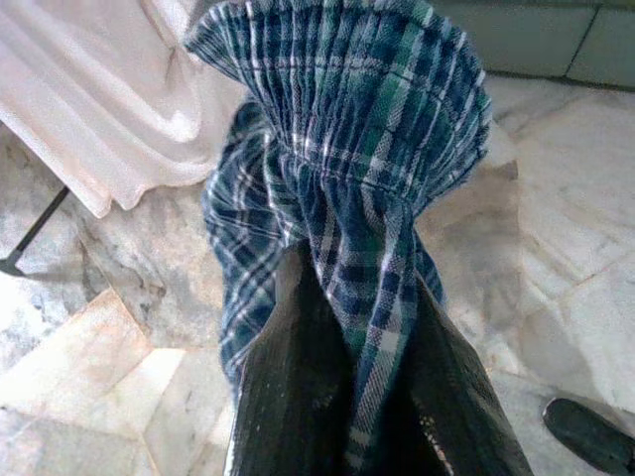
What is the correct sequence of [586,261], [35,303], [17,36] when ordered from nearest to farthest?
[17,36] < [586,261] < [35,303]

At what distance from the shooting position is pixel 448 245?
0.813 metres

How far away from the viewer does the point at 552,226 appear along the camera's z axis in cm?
80.4

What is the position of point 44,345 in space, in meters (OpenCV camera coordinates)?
(-0.604, 0.238, 0.870)

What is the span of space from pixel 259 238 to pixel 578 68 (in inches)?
40.53

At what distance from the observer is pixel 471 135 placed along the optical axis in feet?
0.274

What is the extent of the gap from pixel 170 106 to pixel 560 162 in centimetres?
81.7

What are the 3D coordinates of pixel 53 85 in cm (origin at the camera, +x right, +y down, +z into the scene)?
(-43.3, -24.4, 64.5)

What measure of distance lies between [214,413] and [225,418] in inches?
0.96

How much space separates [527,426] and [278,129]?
2.360 ft

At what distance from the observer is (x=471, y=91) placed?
0.255 ft

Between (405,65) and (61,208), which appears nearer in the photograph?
(405,65)

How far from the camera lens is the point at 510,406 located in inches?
25.60

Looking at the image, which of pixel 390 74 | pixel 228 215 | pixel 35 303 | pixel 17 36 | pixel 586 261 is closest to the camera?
pixel 390 74

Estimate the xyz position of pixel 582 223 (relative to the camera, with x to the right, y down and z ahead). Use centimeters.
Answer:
(52.7, -2.6, 79.9)

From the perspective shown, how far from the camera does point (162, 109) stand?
0.739m

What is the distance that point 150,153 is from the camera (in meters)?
0.802

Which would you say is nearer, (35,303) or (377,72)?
(377,72)

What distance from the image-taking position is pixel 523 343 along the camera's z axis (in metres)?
0.697

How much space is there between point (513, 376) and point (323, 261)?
0.722m

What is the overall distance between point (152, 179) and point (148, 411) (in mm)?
471

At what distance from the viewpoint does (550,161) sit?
0.876m

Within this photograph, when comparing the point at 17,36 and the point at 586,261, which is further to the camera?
the point at 586,261
